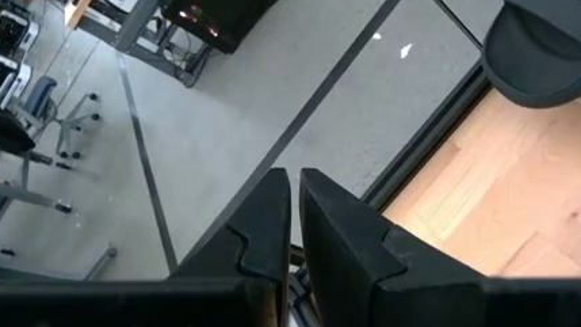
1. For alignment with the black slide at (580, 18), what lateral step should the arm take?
214 mm to the right
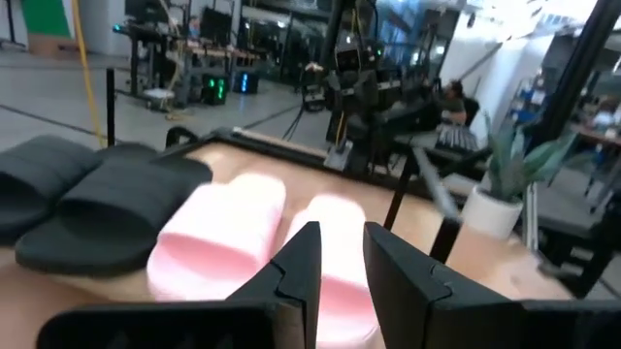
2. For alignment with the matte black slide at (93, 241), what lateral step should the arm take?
204 mm to the left
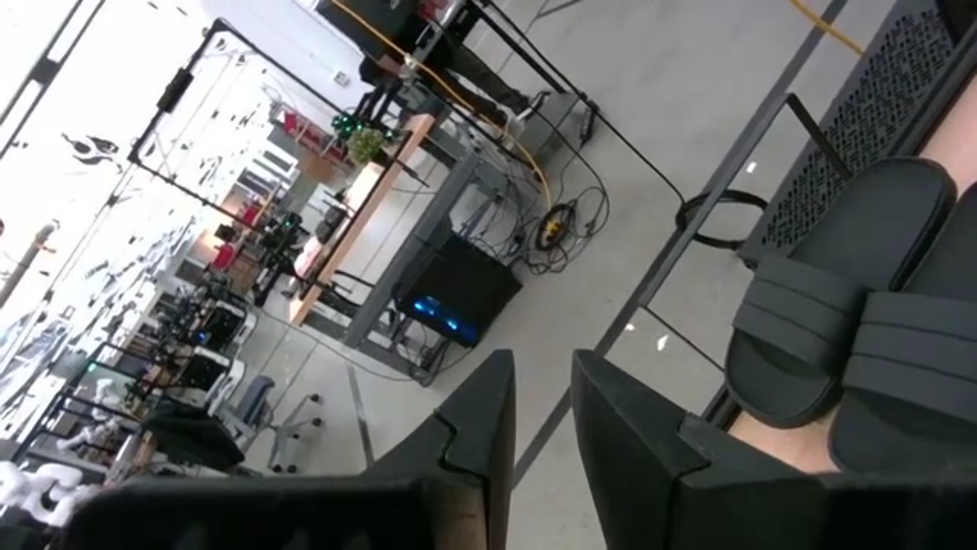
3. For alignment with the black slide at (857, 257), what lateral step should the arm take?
269 mm to the right
